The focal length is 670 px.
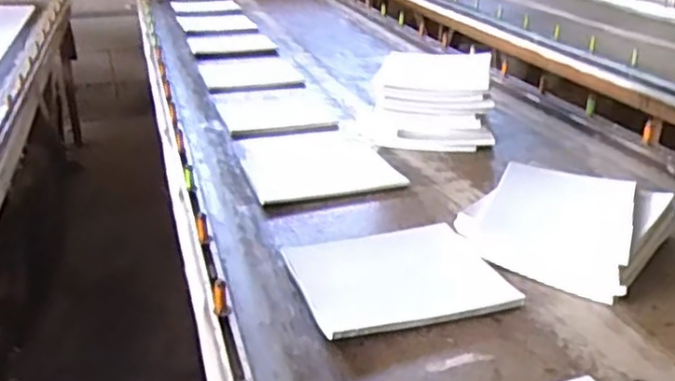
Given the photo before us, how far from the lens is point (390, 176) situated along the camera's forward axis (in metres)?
1.258

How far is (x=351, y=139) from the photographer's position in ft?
4.907

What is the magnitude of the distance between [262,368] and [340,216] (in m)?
0.414

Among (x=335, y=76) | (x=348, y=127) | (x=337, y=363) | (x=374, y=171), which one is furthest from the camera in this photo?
(x=335, y=76)

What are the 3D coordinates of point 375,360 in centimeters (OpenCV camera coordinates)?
(4.4, 19.9, 79.0)

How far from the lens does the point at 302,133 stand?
154.5 cm

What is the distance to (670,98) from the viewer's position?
174.5 centimetres

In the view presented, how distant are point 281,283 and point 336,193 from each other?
0.315 m

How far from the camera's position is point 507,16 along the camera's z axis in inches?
101.49

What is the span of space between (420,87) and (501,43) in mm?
1208

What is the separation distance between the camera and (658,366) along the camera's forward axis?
77.5cm

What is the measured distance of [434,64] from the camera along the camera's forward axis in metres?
1.409

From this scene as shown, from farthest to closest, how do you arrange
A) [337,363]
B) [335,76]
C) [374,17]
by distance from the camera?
[374,17] > [335,76] > [337,363]

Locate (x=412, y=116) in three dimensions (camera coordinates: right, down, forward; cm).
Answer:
(15.4, -15.2, 138.2)

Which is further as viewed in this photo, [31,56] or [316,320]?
[31,56]

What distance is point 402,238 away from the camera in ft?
3.352

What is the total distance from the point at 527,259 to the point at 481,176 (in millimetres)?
345

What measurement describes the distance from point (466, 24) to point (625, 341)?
2029mm

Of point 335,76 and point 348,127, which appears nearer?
point 348,127

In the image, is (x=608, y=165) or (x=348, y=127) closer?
(x=608, y=165)

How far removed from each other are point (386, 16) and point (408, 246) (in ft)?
6.246

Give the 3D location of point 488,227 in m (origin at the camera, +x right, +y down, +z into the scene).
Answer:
(0.221, 0.054, 0.989)

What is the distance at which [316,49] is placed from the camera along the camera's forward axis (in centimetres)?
230.4
